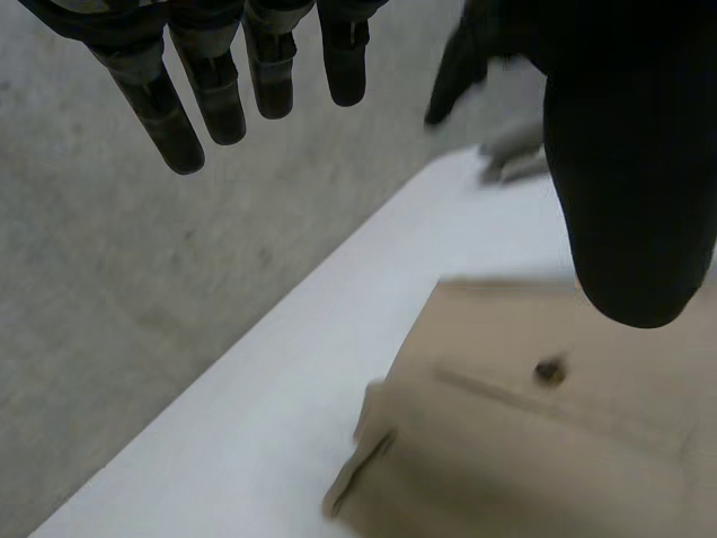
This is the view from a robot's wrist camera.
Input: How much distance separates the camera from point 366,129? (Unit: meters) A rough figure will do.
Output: approx. 0.84m
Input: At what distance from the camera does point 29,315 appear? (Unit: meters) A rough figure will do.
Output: approx. 0.52m
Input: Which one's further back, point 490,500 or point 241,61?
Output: point 241,61
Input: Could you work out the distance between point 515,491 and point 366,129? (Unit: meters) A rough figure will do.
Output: approx. 0.71m
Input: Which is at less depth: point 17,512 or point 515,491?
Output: point 515,491
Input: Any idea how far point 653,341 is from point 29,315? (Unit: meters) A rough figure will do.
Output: approx. 0.63m
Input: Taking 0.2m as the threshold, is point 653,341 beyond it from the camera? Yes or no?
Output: yes
